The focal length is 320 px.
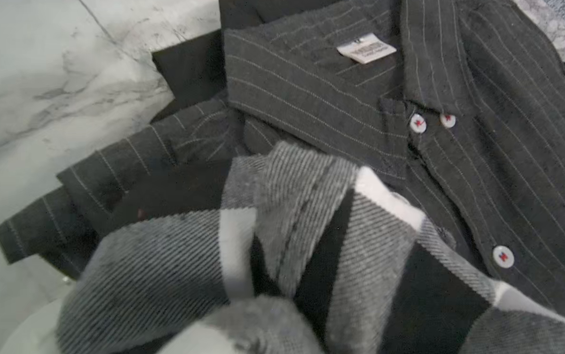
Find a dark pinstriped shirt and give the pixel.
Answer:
[480, 109]

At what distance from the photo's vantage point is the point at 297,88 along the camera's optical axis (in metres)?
0.153

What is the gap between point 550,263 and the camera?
5.96 inches

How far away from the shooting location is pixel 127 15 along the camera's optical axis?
212mm

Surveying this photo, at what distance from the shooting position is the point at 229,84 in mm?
147

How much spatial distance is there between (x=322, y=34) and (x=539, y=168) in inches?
5.48

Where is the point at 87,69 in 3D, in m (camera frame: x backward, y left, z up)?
(-0.196, 0.106, 0.056)

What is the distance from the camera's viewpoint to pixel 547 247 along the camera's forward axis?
0.500 feet

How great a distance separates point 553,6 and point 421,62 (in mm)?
297

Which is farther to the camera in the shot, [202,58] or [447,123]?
[202,58]

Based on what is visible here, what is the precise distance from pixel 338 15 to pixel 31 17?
173 mm

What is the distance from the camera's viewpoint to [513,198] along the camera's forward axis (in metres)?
0.157

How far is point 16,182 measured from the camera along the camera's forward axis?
0.558 ft

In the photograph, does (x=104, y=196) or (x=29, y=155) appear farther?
(x=29, y=155)

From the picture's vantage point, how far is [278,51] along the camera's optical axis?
155 mm

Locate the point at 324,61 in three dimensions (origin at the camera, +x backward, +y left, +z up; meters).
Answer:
(-0.168, -0.023, 0.057)

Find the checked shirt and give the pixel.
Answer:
(333, 256)

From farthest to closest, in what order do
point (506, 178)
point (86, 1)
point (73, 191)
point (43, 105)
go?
point (86, 1), point (43, 105), point (506, 178), point (73, 191)

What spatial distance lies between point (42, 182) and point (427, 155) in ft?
0.620
